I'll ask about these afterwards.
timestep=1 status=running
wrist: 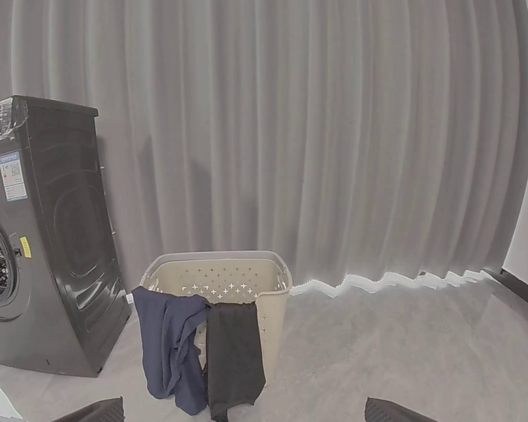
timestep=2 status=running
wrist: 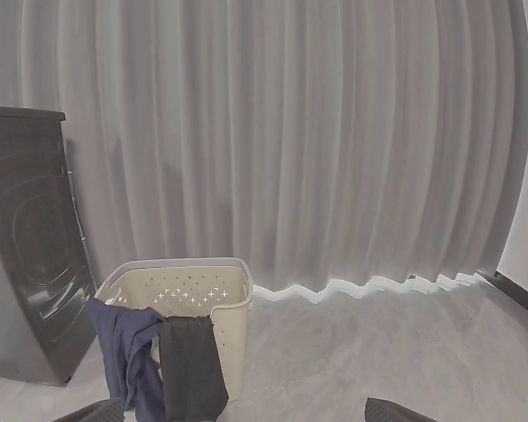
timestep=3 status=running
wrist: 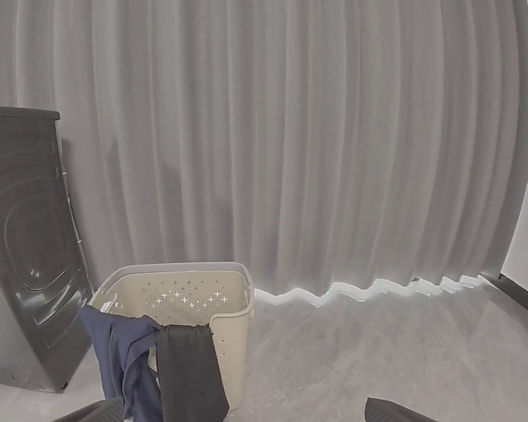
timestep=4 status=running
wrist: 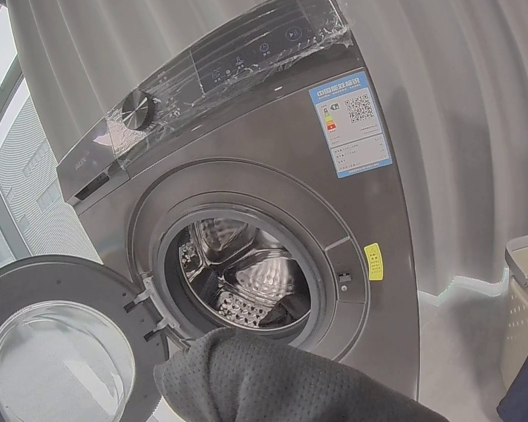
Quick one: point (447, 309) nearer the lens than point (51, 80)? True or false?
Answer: true
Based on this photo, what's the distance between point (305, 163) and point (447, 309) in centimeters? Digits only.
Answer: 83.7
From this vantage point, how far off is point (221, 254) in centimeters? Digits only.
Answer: 78.0
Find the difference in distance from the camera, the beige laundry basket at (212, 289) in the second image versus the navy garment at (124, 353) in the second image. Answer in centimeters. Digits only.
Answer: 29.9
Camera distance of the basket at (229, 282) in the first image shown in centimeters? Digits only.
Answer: 80.0
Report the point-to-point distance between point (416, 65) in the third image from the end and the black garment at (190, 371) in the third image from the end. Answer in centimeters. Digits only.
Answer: 135.6
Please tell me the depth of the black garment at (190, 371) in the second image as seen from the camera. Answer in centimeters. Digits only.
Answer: 47.0
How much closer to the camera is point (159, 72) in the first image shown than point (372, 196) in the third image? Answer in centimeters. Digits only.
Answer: 17.0
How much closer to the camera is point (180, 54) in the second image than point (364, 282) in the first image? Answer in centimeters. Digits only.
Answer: 45.7
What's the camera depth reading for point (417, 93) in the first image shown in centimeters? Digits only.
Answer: 105.8
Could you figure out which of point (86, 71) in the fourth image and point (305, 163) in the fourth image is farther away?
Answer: point (86, 71) in the fourth image
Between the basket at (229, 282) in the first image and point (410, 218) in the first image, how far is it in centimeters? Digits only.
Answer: 97.6
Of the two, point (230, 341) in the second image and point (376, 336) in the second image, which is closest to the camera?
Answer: point (230, 341) in the second image
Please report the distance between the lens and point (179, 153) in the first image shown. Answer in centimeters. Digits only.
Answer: 106.1
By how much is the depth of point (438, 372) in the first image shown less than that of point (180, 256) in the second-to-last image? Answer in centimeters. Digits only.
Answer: 35.2
